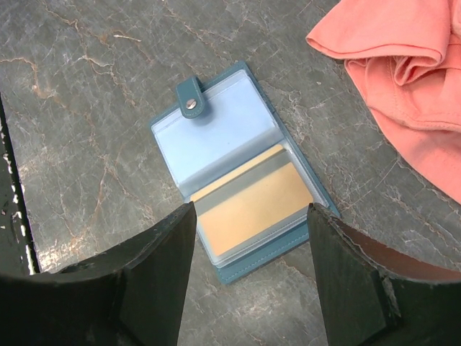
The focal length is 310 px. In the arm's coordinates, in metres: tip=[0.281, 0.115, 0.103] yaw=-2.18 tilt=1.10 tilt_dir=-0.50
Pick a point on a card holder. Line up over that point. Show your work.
Card holder: pixel (239, 169)
Spot straight below the gripper: (275, 219)
Error right in the image ≈ -0.029 m
Error up in the image ≈ 0.041 m
Image right, in the arm's axes = (cos(yaw), sin(yaw)) = (cos(-2.18), sin(-2.18)) = (-0.572, -0.820)
Image up, in the arm's axes = (-sin(yaw), cos(yaw)) = (0.820, -0.572)
Move = error right * image right + error up * image up = -0.029 * (-0.572, -0.820) + 0.041 * (0.820, -0.572) = (0.050, 0.000) m
Goal = tip + move = (0.281, 0.115) + (0.050, 0.000) = (0.331, 0.115) m
Length of the move = sqrt(0.050^2 + 0.000^2) = 0.050 m
Already lined up (within 0.02 m)? 0.050 >= 0.02, so no
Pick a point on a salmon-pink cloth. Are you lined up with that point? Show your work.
Salmon-pink cloth: pixel (454, 61)
Spot straight below the gripper: (275, 219)
Error right in the image ≈ 0.122 m
Error up in the image ≈ 0.099 m
Image right, in the arm's axes = (cos(yaw), sin(yaw)) = (cos(-2.18), sin(-2.18)) = (-0.572, -0.820)
Image up, in the arm's axes = (-sin(yaw), cos(yaw)) = (0.820, -0.572)
Move = error right * image right + error up * image up = 0.122 * (-0.572, -0.820) + 0.099 * (0.820, -0.572) = (0.011, -0.157) m
Goal = tip + move = (0.281, 0.115) + (0.011, -0.157) = (0.292, -0.042) m
Length of the move = sqrt(0.011^2 + (-0.157)^2) = 0.157 m
Lined up (within 0.02 m)? 0.157 >= 0.02, so no
